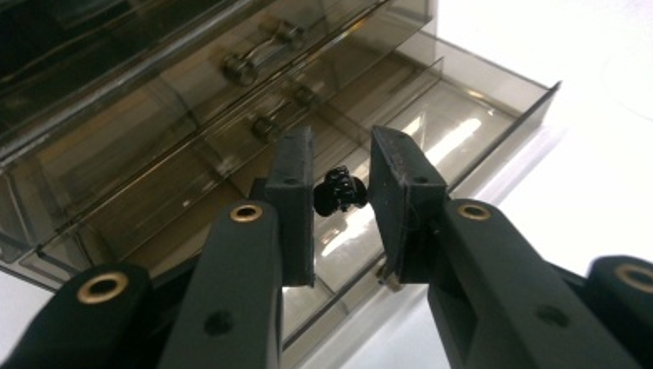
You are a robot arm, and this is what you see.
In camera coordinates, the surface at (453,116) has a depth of 21.7 centimetres.
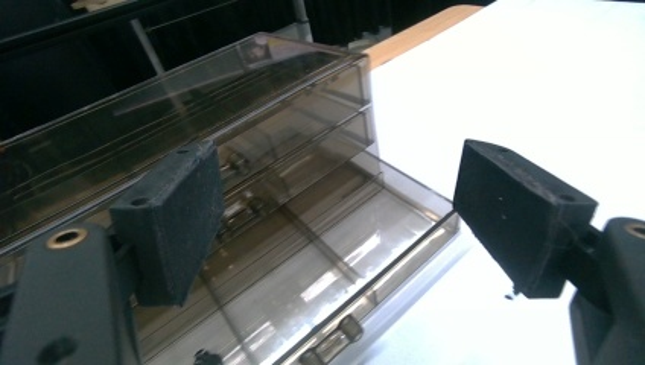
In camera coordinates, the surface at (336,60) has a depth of 21.2 centimetres.
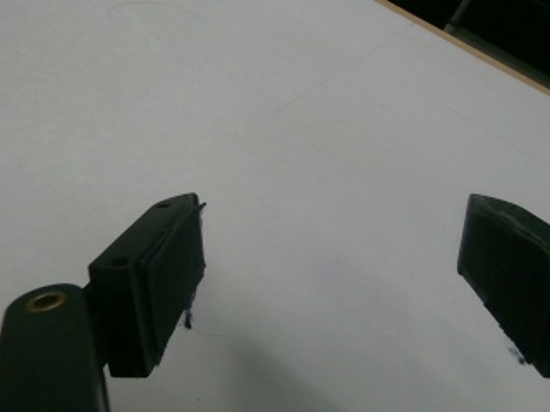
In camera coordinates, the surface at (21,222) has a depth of 14.0 centimetres.
